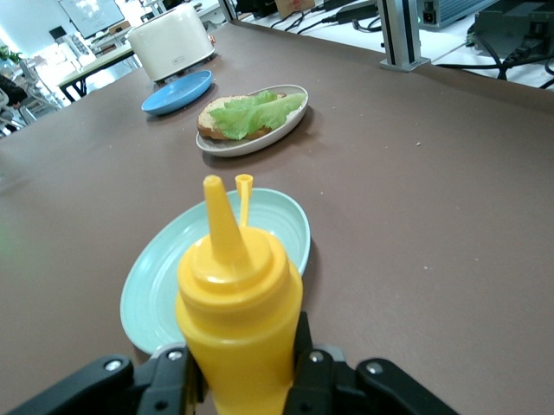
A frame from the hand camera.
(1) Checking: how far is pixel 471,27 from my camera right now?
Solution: Around 52.7 cm.
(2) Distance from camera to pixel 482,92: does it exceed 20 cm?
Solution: Yes.
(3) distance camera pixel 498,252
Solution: Around 25.3 cm.
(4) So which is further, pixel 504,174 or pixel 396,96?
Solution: Pixel 396,96.
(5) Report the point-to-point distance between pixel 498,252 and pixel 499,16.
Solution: Around 37.9 cm.
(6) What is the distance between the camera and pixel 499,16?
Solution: Around 45.1 cm.
